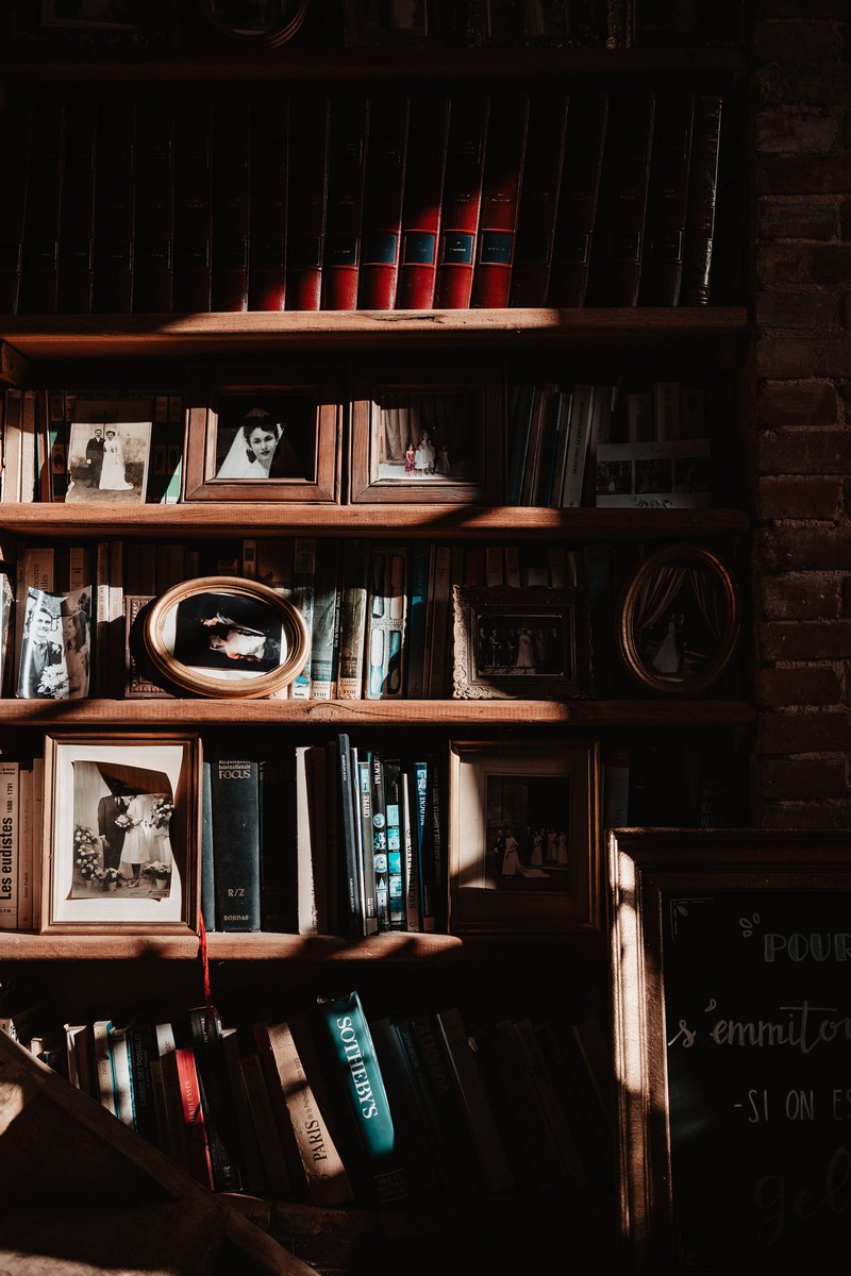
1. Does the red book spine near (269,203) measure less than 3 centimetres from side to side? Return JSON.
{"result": false}
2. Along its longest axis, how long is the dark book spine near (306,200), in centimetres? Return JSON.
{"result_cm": 28}
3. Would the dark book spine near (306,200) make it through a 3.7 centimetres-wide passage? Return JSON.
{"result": false}
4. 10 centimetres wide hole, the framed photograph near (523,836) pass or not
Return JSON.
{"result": false}
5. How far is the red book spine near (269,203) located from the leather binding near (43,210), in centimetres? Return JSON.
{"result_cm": 30}
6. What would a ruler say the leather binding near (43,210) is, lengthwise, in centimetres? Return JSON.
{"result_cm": 29}
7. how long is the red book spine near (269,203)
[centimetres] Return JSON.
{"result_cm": 29}
